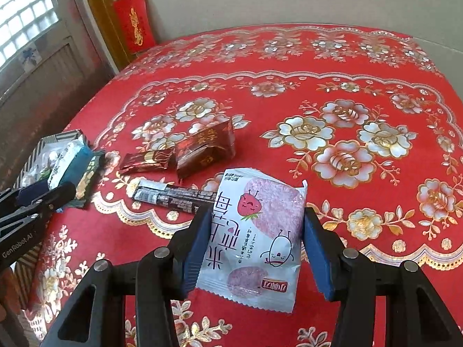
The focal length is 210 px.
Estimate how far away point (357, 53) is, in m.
0.332
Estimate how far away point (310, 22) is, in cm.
48.7
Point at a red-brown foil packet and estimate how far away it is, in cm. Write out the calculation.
Location: (212, 145)
Opposite edges: (176, 161), (234, 137)
Size in pixels = sqrt((234 - 176)**2 + (161 - 137)**2) = 63 px
Physical size ~ 6.3 cm
Distance = focal length * physical size / size in pixels = 210 * 6.3 / 63 = 21.0 cm
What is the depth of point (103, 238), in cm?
17.8
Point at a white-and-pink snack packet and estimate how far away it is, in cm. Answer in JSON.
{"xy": [250, 265], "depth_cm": 10.1}
